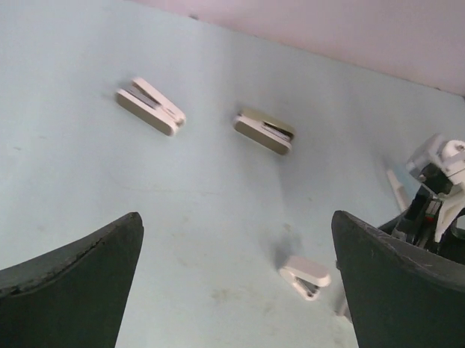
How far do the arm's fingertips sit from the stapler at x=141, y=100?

roughly 390 mm

